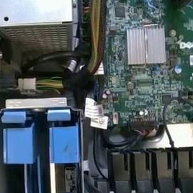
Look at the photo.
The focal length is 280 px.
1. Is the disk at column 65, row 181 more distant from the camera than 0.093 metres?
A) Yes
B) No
A)
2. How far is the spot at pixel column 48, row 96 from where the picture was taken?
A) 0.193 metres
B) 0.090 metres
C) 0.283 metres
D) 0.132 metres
C)
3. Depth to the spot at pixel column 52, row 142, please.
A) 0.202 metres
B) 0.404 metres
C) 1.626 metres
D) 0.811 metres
A)
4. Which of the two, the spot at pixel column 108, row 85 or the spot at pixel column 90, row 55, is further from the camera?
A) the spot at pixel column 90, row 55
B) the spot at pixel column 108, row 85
B)
